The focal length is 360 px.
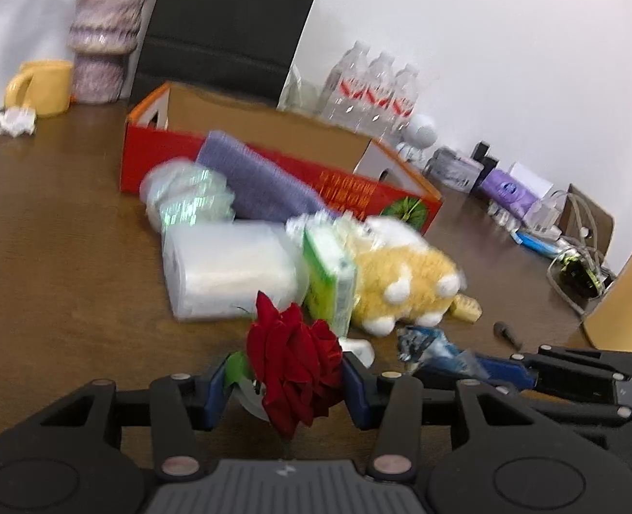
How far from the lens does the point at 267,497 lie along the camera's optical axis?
49 mm

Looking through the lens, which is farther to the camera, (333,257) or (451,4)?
(451,4)

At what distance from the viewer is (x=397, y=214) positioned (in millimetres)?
377

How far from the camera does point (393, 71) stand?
72.4 centimetres

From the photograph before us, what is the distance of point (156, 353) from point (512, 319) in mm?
380

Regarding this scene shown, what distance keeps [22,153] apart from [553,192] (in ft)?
3.342

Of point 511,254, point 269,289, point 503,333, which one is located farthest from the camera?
point 511,254

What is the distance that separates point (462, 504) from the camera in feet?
0.150

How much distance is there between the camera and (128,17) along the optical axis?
442 millimetres

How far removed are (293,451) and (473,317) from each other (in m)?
0.242

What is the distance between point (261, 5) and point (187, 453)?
2.061 ft

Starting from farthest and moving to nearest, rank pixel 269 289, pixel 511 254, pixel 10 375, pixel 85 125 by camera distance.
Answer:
pixel 511 254
pixel 85 125
pixel 269 289
pixel 10 375

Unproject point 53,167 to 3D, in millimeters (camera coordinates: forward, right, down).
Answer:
(300, -273, -99)

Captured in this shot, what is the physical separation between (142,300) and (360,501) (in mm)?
201

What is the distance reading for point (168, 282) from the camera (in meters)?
0.217

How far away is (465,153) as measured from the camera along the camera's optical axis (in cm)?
89.7

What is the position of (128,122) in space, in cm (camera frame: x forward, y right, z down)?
(26.4, -15.7, -11.7)

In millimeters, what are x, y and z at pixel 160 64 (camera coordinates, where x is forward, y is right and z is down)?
(498, -250, -323)

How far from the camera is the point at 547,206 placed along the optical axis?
747 mm

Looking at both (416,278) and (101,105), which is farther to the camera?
(101,105)

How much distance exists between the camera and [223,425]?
0.164m

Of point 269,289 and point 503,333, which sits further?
point 503,333

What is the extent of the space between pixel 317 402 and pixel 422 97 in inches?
32.33
